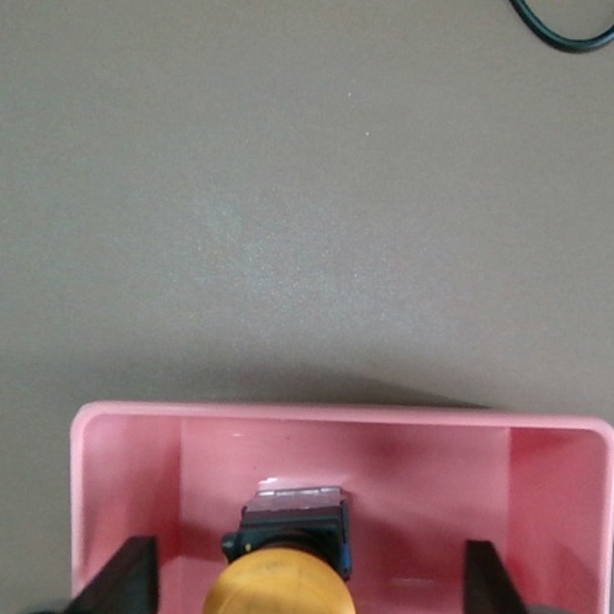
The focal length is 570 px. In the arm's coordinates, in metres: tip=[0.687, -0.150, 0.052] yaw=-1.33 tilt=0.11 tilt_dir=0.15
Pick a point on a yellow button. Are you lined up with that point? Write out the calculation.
Yellow button: pixel (280, 613)
Where the gripper would land: (316, 557)
Gap right in the picture ~ -0.008 m
Gap up in the picture ~ -0.005 m
Picture right, in the arm's axes = (cos(yaw), sin(yaw)) = (cos(-1.33), sin(-1.33)) = (0.238, -0.971)
Picture up, in the arm's axes = (-sin(yaw), cos(yaw)) = (0.971, 0.238)
Move = gap right * picture right + gap up * picture up = -0.008 * (0.238, -0.971) + (-0.005) * (0.971, 0.238) = (-0.007, 0.007) m
Target = tip + move = (0.687, -0.150) + (-0.007, 0.007) = (0.680, -0.143) m
Length of the move = sqrt((-0.007)**2 + 0.007**2) = 0.010 m
Lined up (within 0.02 m)? 0.010 < 0.02, so yes
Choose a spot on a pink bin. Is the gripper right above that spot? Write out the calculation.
Pink bin: pixel (432, 477)
Where the gripper would land: (316, 557)
Gap right in the picture ~ 0.043 m
Gap up in the picture ~ 0.010 m
Picture right, in the arm's axes = (cos(yaw), sin(yaw)) = (cos(-1.33), sin(-1.33)) = (0.238, -0.971)
Picture up, in the arm's axes = (-sin(yaw), cos(yaw)) = (0.971, 0.238)
Move = gap right * picture right + gap up * picture up = 0.043 * (0.238, -0.971) + 0.010 * (0.971, 0.238) = (0.020, -0.039) m
Target = tip + move = (0.687, -0.150) + (0.020, -0.039) = (0.707, -0.189) m
Length of the move = sqrt(0.020**2 + (-0.039)**2) = 0.044 m
Lined up (within 0.02 m)? 0.044 >= 0.02, so no
